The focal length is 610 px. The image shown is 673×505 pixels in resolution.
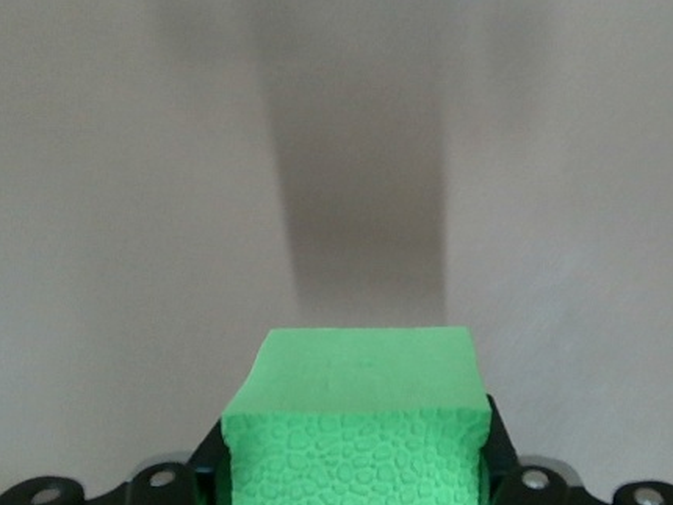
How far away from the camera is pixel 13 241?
0.28 metres

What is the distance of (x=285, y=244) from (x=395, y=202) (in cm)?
4.9

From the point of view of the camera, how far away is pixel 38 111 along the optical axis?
0.26 meters

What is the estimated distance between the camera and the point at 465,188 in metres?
0.23

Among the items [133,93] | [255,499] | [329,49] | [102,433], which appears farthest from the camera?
[102,433]

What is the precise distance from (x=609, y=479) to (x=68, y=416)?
0.25 meters

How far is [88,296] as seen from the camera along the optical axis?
0.28 m

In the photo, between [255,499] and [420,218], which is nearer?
[255,499]

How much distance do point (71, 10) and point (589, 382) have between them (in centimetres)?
25.8

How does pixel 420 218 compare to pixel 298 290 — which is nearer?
pixel 420 218

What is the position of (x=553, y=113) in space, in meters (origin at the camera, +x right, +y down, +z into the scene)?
(0.081, -0.052, 0.217)

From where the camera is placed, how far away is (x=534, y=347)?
247mm

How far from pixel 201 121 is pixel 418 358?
0.464ft

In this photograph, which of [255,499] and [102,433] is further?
[102,433]

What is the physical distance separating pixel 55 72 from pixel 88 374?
13.7 centimetres

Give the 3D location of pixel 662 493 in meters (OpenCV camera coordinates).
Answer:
(0.057, 0.043, 0.103)

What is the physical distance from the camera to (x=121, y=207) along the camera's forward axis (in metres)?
0.27

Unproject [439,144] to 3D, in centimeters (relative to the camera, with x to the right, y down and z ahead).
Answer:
(4.0, -4.2, 23.0)

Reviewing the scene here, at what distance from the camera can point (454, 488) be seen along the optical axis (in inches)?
5.30

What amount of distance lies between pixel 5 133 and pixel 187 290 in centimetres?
10.0

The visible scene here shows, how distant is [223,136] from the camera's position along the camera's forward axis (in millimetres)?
247

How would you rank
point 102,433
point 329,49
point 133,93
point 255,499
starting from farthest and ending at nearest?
point 102,433
point 133,93
point 329,49
point 255,499

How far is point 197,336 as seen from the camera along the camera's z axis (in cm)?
27.9
